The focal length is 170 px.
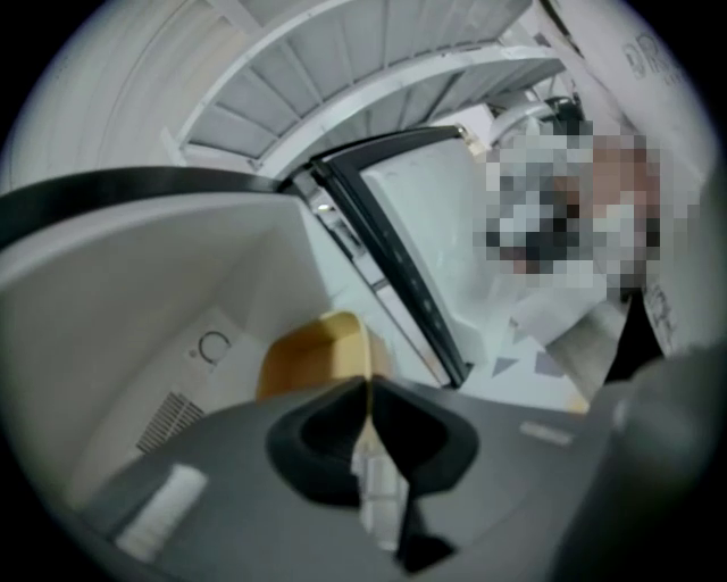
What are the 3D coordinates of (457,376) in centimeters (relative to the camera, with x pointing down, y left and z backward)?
(16.9, -18.0, -28.9)

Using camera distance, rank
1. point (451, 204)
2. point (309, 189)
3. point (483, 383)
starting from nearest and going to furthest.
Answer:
1. point (309, 189)
2. point (451, 204)
3. point (483, 383)

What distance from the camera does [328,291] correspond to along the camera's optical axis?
196mm

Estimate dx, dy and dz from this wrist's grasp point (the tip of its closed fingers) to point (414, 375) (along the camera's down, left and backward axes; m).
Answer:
(0.090, -0.075, -0.153)

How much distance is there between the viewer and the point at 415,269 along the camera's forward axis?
19.7cm

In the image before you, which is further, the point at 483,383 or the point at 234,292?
the point at 483,383

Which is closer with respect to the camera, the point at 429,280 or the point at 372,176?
the point at 372,176

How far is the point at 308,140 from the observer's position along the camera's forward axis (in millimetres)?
340

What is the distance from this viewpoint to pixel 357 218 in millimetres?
166

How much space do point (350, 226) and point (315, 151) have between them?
0.421 meters

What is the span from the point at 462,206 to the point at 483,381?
1.170 ft

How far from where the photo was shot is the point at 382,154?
0.574ft

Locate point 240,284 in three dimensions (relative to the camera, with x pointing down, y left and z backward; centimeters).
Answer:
(-0.7, 16.3, -19.7)

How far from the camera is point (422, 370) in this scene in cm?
26.0

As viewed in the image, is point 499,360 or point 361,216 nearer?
point 361,216

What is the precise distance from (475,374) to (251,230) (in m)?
0.450

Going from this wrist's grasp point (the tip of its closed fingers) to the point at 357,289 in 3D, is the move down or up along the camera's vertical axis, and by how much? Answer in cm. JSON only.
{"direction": "up", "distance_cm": 5.4}

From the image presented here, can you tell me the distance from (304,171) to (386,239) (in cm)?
10.7

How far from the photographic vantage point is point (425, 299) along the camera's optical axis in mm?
208

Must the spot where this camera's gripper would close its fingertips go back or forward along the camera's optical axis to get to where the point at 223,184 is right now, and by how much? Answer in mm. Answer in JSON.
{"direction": "back", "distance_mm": 38}

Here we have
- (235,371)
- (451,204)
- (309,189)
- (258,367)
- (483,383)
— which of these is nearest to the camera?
(309,189)

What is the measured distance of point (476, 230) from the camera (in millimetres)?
302

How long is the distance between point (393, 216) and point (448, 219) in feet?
0.436

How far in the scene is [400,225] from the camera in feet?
0.589

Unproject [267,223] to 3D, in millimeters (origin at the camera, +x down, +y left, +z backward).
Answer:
(-62, 89, -140)

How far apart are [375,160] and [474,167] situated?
0.975 feet

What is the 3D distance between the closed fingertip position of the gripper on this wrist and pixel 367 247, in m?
0.121
